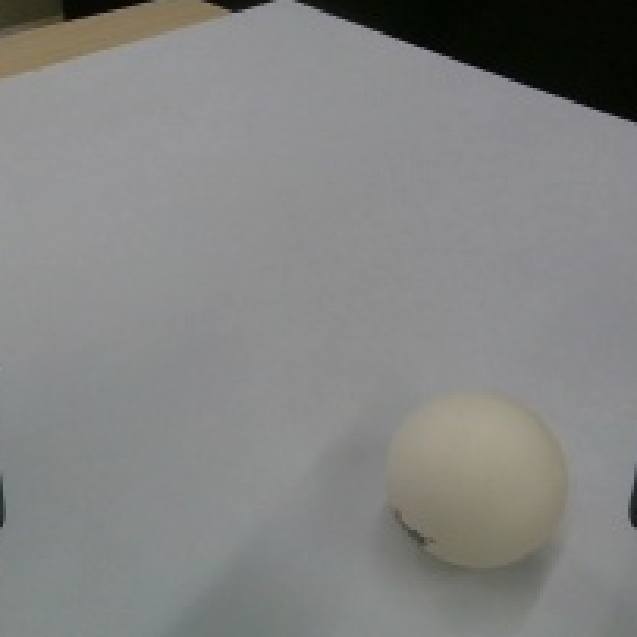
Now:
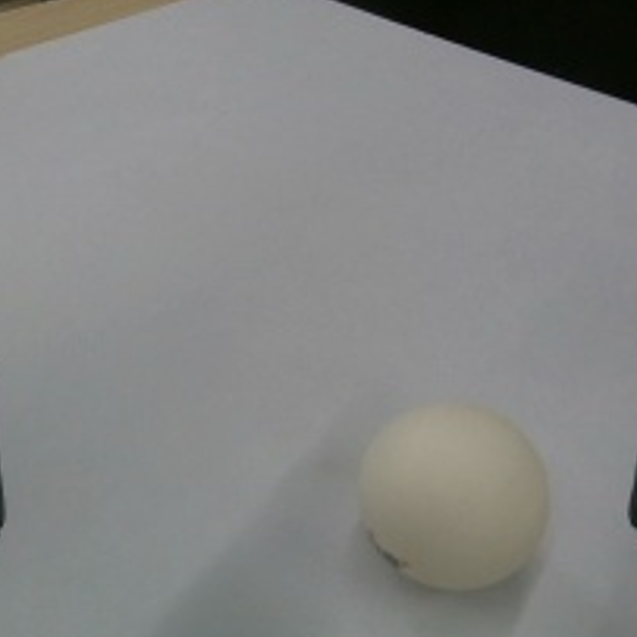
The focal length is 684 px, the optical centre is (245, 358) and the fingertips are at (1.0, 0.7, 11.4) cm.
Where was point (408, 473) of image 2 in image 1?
[436, 454]
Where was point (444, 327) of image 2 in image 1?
[464, 330]
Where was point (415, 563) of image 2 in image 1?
[441, 540]
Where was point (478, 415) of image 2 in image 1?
[502, 403]
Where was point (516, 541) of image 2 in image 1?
[536, 521]
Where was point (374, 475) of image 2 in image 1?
[403, 456]
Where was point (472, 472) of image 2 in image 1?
[496, 456]
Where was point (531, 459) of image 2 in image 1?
[552, 447]
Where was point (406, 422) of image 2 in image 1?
[433, 408]
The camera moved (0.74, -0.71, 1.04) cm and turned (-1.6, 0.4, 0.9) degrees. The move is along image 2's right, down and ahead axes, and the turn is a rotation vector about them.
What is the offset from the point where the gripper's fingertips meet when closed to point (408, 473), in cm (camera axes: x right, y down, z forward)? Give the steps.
Same point in image 1: (436, 454)
Lens distortion: small
With the camera's turn undone = (436, 454) rotated by (1.6, -0.4, -0.9) degrees = (432, 431)
Disparity in y = 431 - 473 = -42 px
Pixels from centre = 431 - 358 = 73 px
Depth = (focal length × move down - pixels from centre × move ahead) / disparity = (684 × (-0.71) - 73 × 1.04) / (-42) = (-485.64 - 75.92) / (-42) = -561.56 / (-42) = 13.4 cm
Right of the camera = (x - centre x) × depth / focal length = (408 - 245) × 13.4 / 684 = 3.2 cm
Down from the camera = (y - centre y) × depth / focal length = (473 - 358) × 13.4 / 684 = 2.3 cm
From the fingertips = (right, down, depth) - fingertips = (3.2, 2.3, 13.4) - (1.0, 0.7, 11.4) = (2.2, 1.6, 2.0) cm
Would closing now pinch that exact spot? no
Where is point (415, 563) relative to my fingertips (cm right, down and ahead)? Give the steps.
Same point in image 1: (441, 540)
Lens distortion: small
With the camera's turn undone = (441, 540) rotated by (1.6, -0.4, -0.9) degrees = (437, 516)
Disparity in y = 516 - 563 = -47 px
Pixels from centre = 516 - 358 = 158 px
Depth = (focal length × move down - pixels from centre × move ahead) / disparity = (684 × (-0.71) - 158 × 1.04) / (-47) = (-485.64 - 164.32) / (-47) = -649.96 / (-47) = 13.8 cm
Right of the camera = (x - centre x) × depth / focal length = (415 - 245) × 13.8 / 684 = 3.4 cm
Down from the camera = (y - centre y) × depth / focal length = (563 - 358) × 13.8 / 684 = 4.1 cm
From the fingertips = (right, down, depth) - fingertips = (3.4, 4.1, 13.8) - (1.0, 0.7, 11.4) = (2.4, 3.4, 2.4) cm
Would closing now pinch that exact spot? no
